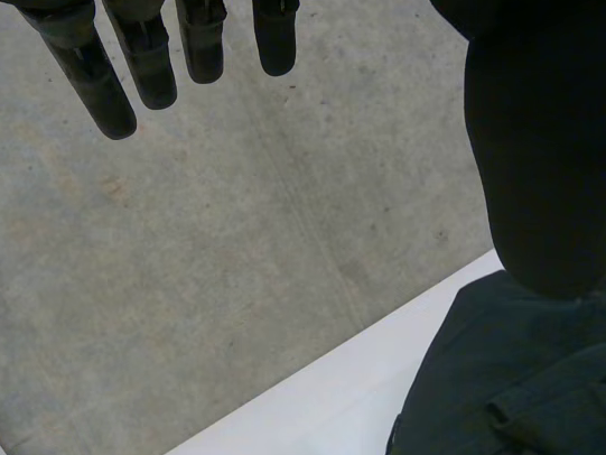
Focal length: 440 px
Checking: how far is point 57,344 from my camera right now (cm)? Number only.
64
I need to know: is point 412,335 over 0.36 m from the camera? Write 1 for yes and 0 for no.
1
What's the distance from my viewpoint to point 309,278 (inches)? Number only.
29
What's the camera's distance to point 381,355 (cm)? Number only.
67
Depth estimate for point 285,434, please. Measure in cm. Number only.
59
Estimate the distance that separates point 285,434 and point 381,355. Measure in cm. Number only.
18
